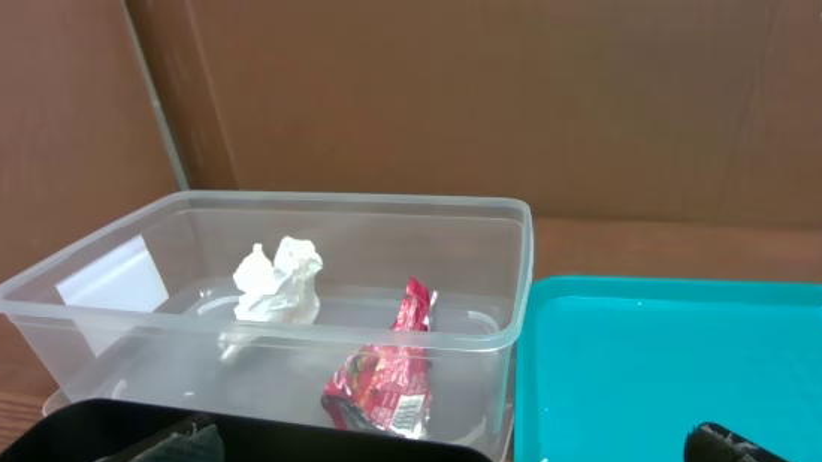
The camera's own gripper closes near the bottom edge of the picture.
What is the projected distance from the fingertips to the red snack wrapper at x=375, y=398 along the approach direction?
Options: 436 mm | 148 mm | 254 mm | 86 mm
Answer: 148 mm
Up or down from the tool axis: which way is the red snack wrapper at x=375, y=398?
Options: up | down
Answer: down
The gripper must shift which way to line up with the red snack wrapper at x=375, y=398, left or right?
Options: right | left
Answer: left
